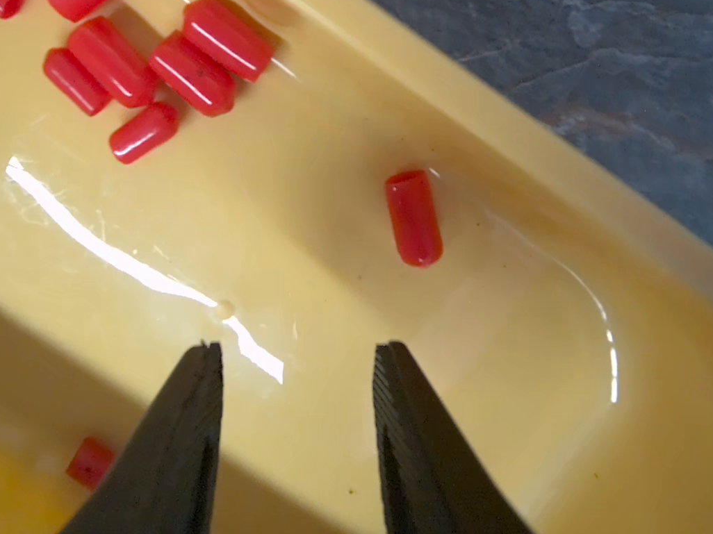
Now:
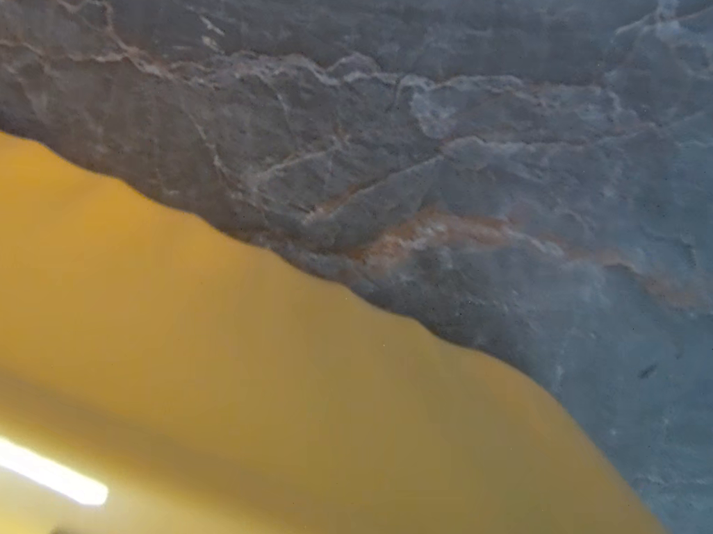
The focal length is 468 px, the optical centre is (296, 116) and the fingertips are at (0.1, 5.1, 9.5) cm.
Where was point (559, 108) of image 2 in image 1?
[681, 31]
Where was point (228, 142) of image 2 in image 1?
[427, 37]
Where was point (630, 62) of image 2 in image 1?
out of view
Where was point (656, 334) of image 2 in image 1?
out of view
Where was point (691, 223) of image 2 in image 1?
out of view
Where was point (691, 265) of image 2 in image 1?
out of view
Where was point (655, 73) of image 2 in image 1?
out of view
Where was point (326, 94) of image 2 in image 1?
[505, 6]
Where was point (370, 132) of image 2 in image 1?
[535, 39]
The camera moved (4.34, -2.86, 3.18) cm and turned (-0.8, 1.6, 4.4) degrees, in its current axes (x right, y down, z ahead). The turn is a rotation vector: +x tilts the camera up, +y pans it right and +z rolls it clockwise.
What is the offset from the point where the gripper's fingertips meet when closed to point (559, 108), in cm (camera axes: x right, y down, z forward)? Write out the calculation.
Same point in image 1: (681, 31)
Lens distortion: small
With the camera's turn undone = (681, 31) rotated by (0.8, -1.6, -4.4) degrees = (653, -2)
Parallax in y = -2 - 108 = -110 px
Pixels from centre = -2 - 116 = -118 px
Depth = (focal length * move down - pixels from centre * move ahead) / parallax = (468 * (-2.86) - (-118) * 3.18) / (-110) = (-1338.48 - (-375.24)) / (-110) = -963.24 / (-110) = 8.8 cm
Right of the camera = (x - centre x) * depth / focal length = (559 - 296) * 8.8 / 468 = 4.9 cm
Down from the camera = (y - centre y) * depth / focal length = (108 - 116) * 8.8 / 468 = -0.2 cm
From the fingertips = (right, down, depth) - fingertips = (4.9, -0.2, 8.8) - (0.1, 5.1, 9.5) = (4.8, -5.3, -0.7) cm
If I closed now, would that point be between the fingertips? no
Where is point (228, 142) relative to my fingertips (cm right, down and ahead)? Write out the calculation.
Same point in image 1: (427, 37)
Lens distortion: small
With the camera's turn undone = (427, 37) rotated by (0.8, -1.6, -4.4) degrees = (407, 22)
Parallax in x = 407 - 228 = 179 px
Pixels from centre = 407 - 296 = 111 px
Depth = (focal length * move right - pixels from centre * move ahead) / parallax = (468 * 4.34 - 111 * 3.18) / 179 = (2031.12 - 352.98) / 179 = 1678.14 / 179 = 9.4 cm
Right of the camera = (x - centre x) * depth / focal length = (228 - 296) * 9.4 / 468 = -1.4 cm
Down from the camera = (y - centre y) * depth / focal length = (142 - 116) * 9.4 / 468 = 0.5 cm
From the fingertips = (right, down, depth) - fingertips = (-1.4, 0.5, 9.4) - (0.1, 5.1, 9.5) = (-1.5, -4.6, -0.1) cm
If I closed now, would that point be between the fingertips? no
